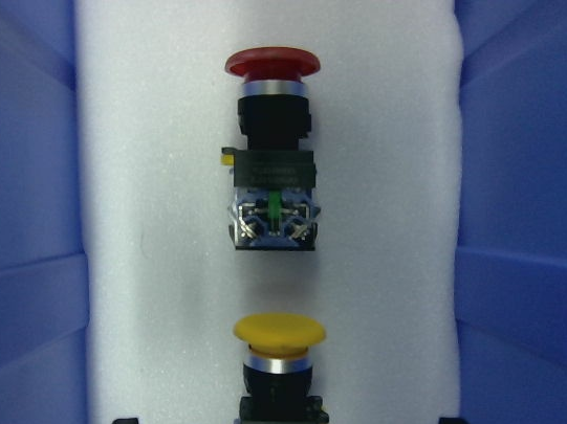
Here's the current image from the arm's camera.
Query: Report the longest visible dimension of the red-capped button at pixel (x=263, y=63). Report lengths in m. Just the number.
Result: 0.037
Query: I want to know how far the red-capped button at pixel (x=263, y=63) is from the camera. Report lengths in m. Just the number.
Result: 0.186
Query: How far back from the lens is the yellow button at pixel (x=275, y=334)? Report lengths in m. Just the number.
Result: 0.194
